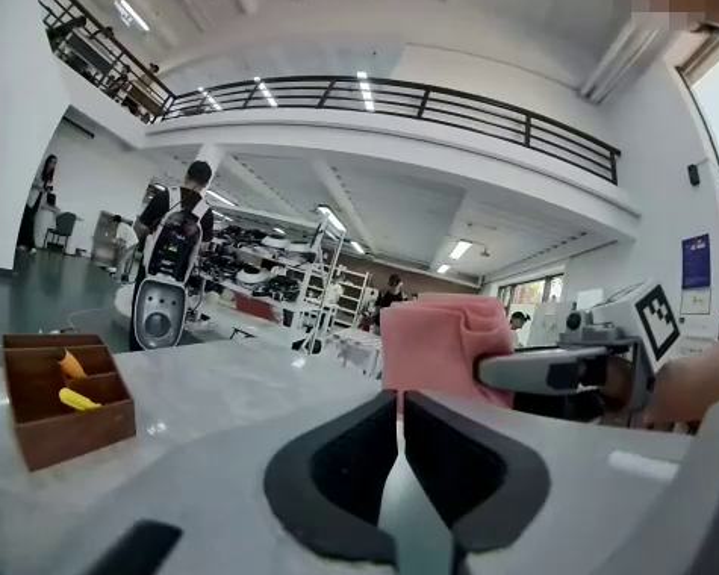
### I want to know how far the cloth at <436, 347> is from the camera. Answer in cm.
About 16.9 cm.

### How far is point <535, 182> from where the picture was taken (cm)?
Maybe 167.9 cm.

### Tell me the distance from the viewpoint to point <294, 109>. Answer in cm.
It's 231.0 cm away.

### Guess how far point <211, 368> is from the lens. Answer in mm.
Looks like 643 mm.

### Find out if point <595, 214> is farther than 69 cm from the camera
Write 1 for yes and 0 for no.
1

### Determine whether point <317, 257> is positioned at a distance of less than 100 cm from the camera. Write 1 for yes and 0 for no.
0

